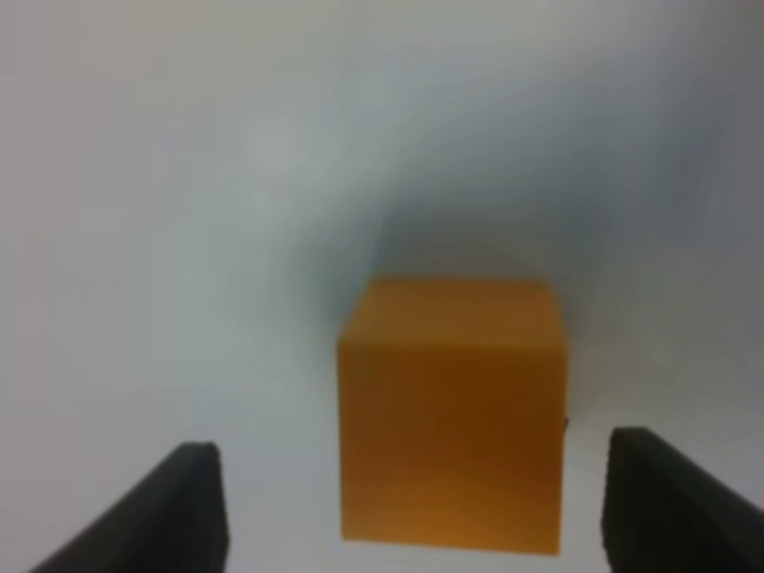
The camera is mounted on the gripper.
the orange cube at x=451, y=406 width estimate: 3.7cm.
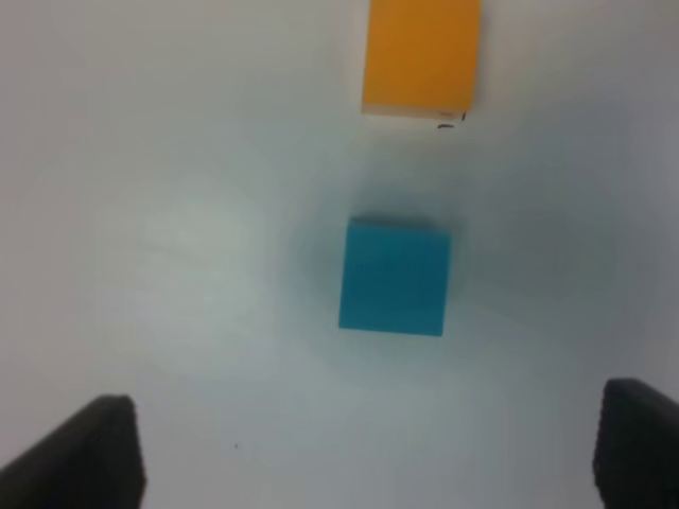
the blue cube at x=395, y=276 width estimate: 4.0cm.
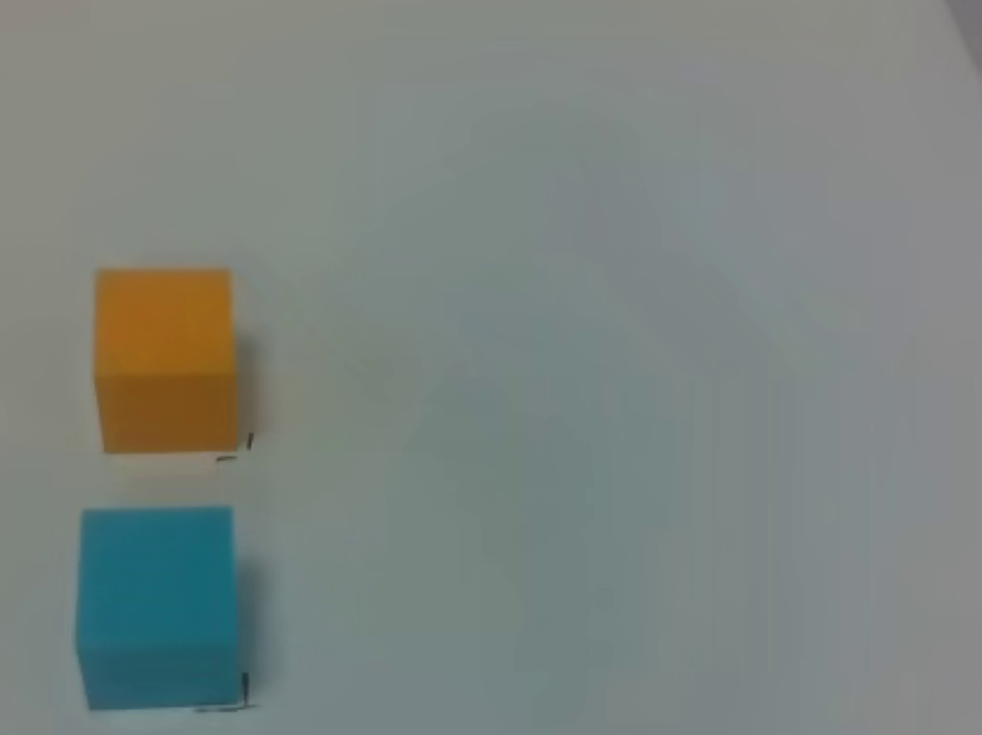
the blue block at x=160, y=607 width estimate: 4.1cm.
